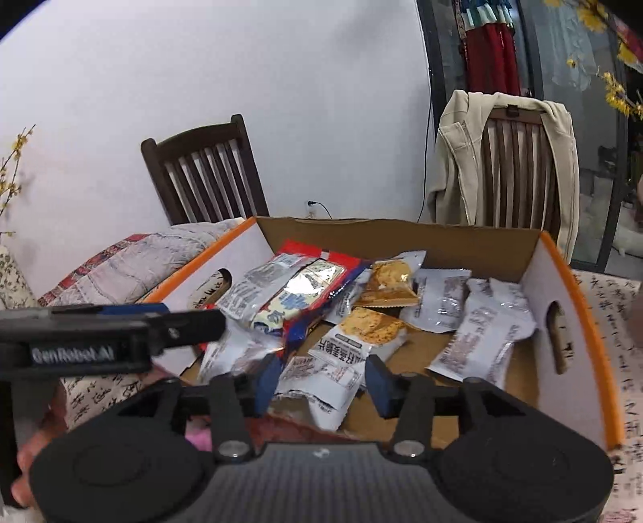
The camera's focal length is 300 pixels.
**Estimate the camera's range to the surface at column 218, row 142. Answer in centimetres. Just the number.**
83.9

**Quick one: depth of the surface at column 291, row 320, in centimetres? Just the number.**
22.7

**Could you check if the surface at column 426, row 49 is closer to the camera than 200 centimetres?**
yep

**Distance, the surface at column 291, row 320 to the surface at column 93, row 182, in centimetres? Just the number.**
67.8

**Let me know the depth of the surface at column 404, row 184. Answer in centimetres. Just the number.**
148.6

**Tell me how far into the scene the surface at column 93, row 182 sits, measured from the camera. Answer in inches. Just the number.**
21.0

